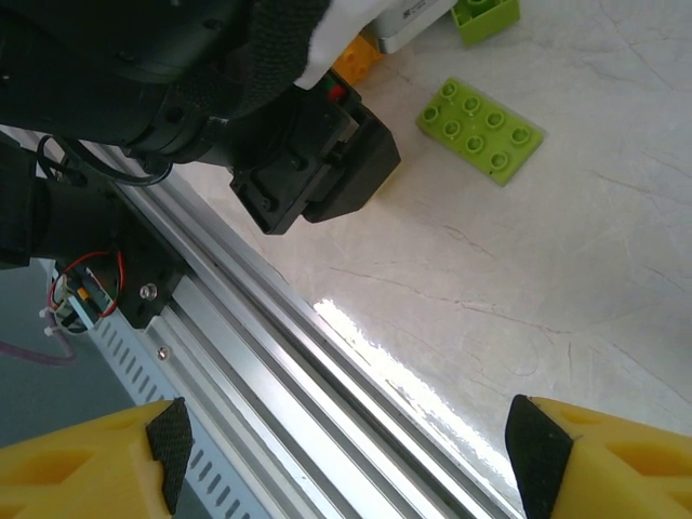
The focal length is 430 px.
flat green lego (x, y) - (481, 129)
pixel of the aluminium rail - (270, 357)
